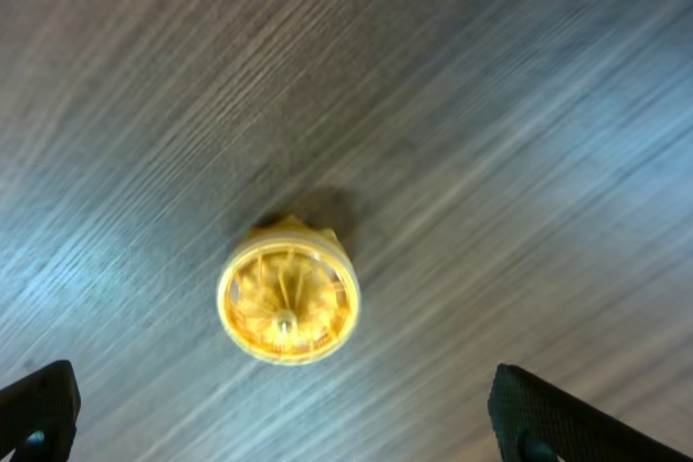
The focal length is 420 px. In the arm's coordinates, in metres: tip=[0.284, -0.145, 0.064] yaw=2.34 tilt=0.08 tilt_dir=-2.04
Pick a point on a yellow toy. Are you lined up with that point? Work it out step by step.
Yellow toy: at (286, 288)
Where the gripper would land: (291, 278)
Gap right in the picture ≈ -0.002 m
Gap up in the picture ≈ -0.004 m
Picture right, in the arm's axes = (cos(yaw), sin(yaw)) = (cos(2.34), sin(2.34)) = (-0.696, 0.718)
Picture up, in the arm's axes = (-sin(yaw), cos(yaw)) = (-0.718, -0.696)
Move = gap right × picture right + gap up × picture up = -0.002 × (-0.696, 0.718) + (-0.004) × (-0.718, -0.696) = (0.004, 0.001) m
New position = tip + move = (0.284, -0.145) + (0.004, 0.001) = (0.288, -0.144) m
Distance to move = √(0.004² + 0.001²) = 0.004 m
Lined up (within 0.02 m)? 0.004 < 0.02, so yes
